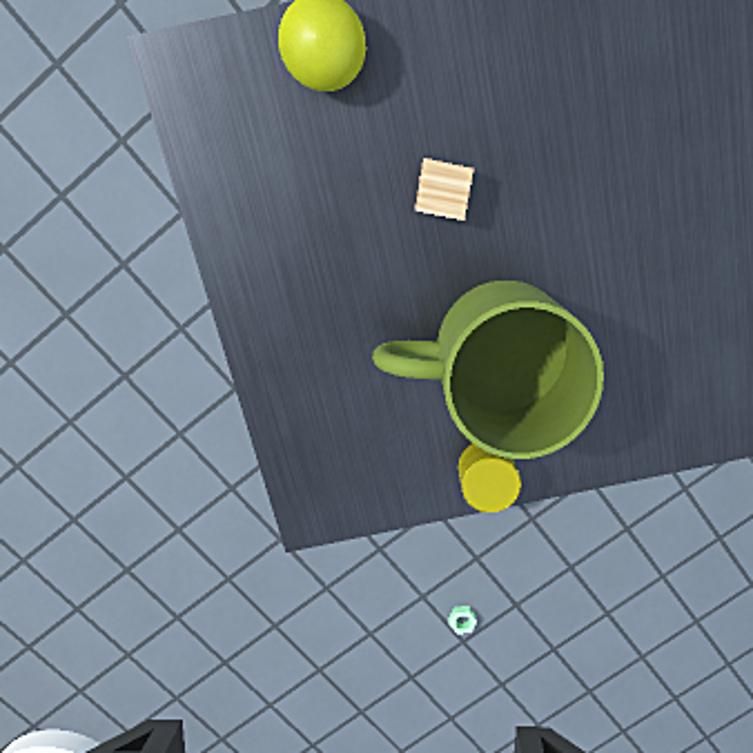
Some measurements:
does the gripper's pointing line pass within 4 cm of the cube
No.
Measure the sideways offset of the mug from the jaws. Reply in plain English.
Approximately 5.7 cm right.
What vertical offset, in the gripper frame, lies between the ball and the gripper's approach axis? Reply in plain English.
It's 13.9 cm up.
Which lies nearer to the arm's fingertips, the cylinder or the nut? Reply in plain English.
Pretty sure it's the cylinder.
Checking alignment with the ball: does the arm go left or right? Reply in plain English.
The answer is left.
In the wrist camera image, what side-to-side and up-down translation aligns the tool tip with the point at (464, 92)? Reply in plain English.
3.0 cm right and 12.2 cm up to line up with the point at (464, 92).
